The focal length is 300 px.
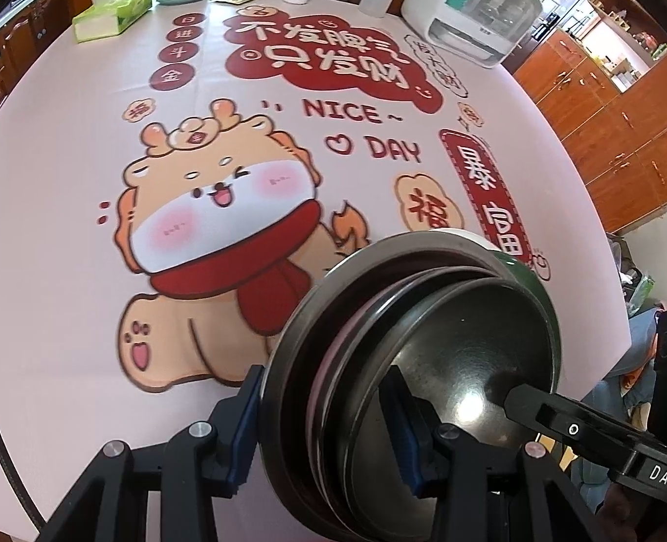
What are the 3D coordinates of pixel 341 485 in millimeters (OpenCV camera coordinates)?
(3, 69, 80)

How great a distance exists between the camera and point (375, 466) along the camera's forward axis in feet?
0.33

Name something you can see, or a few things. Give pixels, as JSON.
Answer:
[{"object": "tissue box", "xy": [111, 10]}, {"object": "table", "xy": [53, 259]}, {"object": "white appliance", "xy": [474, 10]}]

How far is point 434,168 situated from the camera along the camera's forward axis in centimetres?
31.9

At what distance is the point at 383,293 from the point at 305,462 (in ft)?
0.21

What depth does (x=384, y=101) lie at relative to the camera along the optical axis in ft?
1.12

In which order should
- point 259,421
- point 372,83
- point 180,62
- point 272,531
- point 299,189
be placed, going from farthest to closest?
1. point 372,83
2. point 180,62
3. point 299,189
4. point 272,531
5. point 259,421

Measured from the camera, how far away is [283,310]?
8.25 inches

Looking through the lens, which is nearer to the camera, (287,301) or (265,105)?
(287,301)

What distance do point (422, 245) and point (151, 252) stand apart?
0.608 ft

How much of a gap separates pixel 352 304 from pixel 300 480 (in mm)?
66

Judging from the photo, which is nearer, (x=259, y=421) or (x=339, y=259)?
(x=259, y=421)

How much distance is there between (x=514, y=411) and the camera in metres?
0.11

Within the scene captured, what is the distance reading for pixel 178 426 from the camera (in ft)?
0.52

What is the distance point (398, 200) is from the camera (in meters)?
0.28

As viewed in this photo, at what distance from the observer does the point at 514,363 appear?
4.75 inches

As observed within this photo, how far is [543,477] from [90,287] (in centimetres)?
26.5

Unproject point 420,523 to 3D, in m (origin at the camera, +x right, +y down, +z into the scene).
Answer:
(0.038, 0.104, 0.089)
